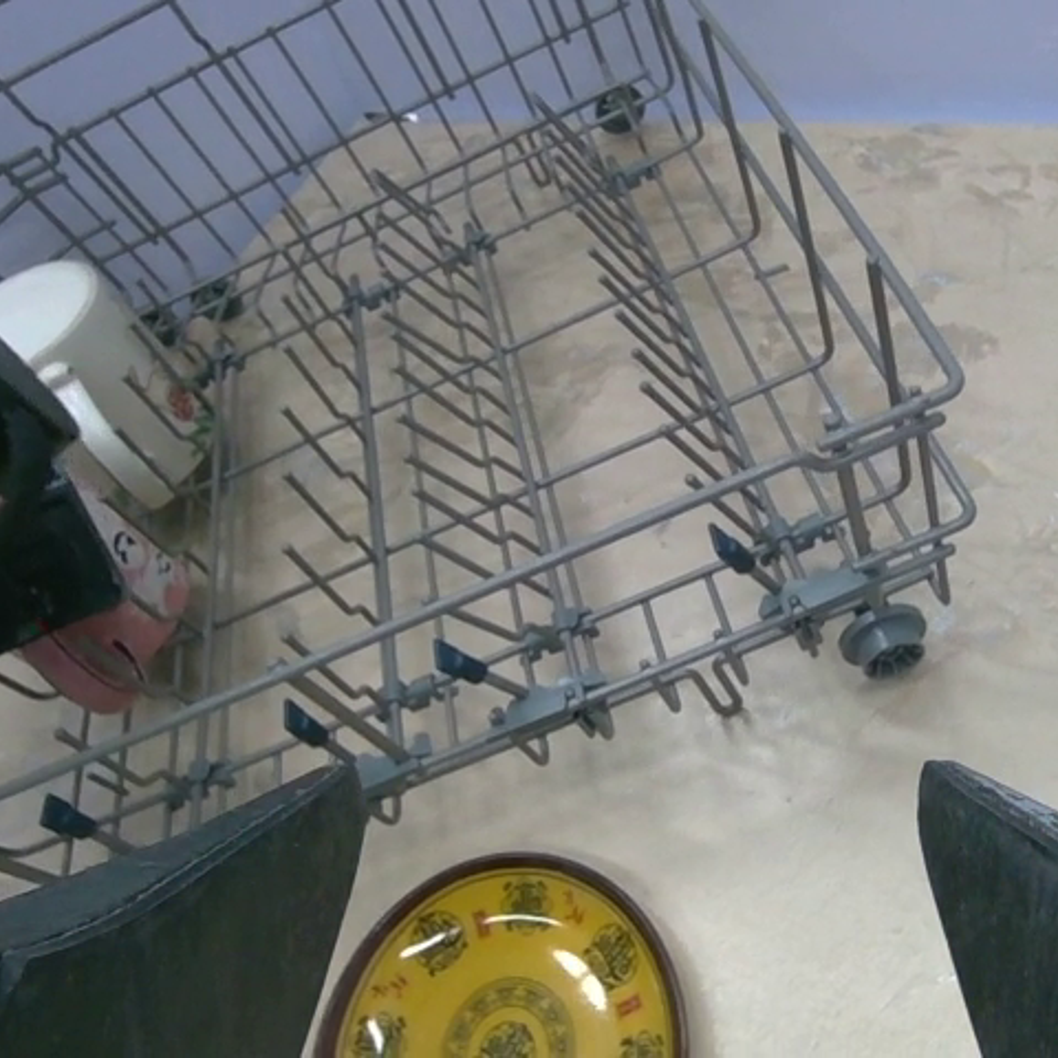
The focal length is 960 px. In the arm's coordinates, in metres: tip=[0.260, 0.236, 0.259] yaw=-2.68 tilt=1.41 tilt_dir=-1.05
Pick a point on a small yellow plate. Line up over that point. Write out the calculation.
Small yellow plate: at (510, 968)
Going straight down, the gripper lands at: (861, 1055)
Offset right in the image ~ -0.133 m
Offset up in the image ~ 0.038 m
Image right, in the arm's axes = (cos(yaw), sin(yaw)) = (cos(-2.68), sin(-2.68)) = (-0.895, -0.445)
Image up, in the arm's axes = (-sin(yaw), cos(yaw)) = (0.445, -0.895)
Move = offset right * image right + offset up * image up = -0.133 * (-0.895, -0.445) + 0.038 * (0.445, -0.895) = (0.136, 0.025) m
Goal = tip + move = (0.260, 0.236) + (0.136, 0.025) = (0.396, 0.261) m
Distance to move = sqrt(0.136**2 + 0.025**2) = 0.138 m
Lined up to begin with (within 0.02 m)? 0.138 >= 0.02, so no
